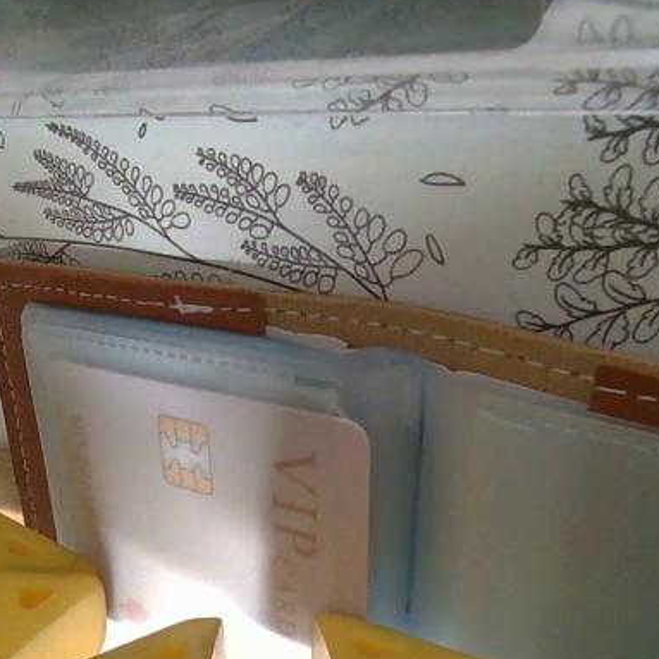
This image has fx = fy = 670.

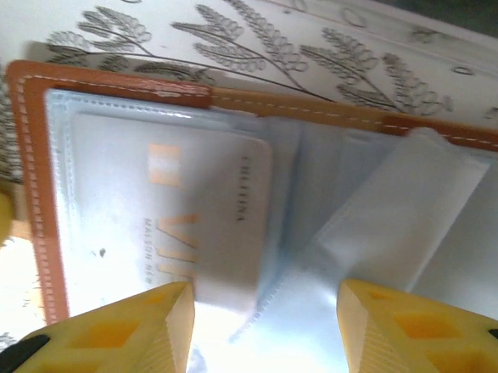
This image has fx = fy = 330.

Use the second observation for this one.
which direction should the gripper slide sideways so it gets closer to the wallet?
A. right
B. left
B.
